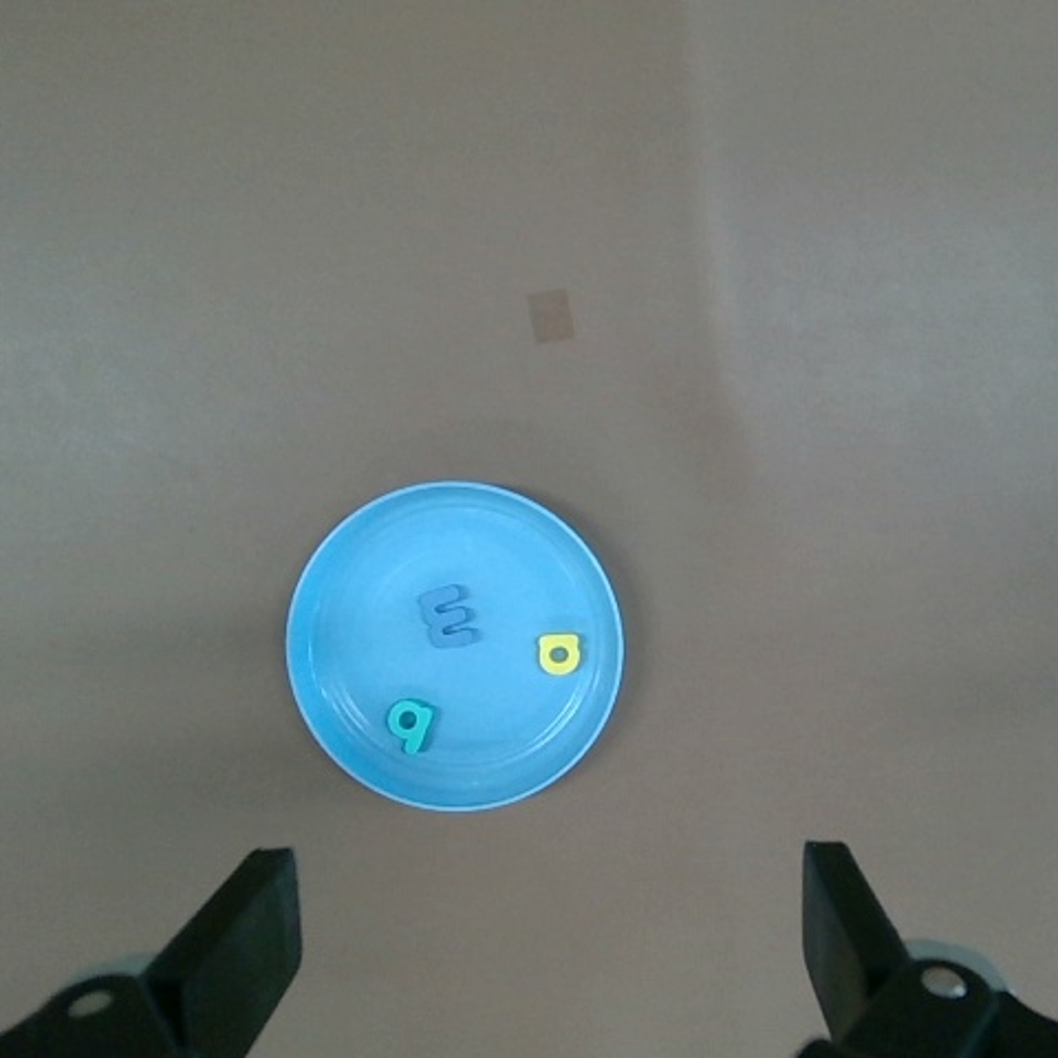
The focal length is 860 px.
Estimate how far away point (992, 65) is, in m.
0.505
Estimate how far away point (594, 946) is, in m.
0.549
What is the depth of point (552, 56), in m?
0.498
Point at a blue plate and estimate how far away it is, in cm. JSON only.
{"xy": [457, 649], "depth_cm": 52.5}
